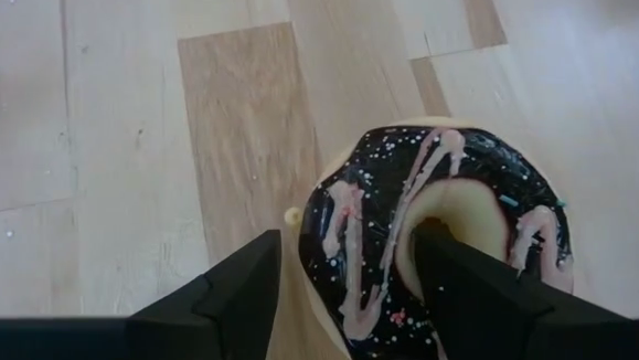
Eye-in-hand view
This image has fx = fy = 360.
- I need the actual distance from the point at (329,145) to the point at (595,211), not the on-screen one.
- approx 0.11m
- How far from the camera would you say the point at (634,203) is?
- It's roughly 0.14m from the lens.
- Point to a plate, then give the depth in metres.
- I don't see a plate.
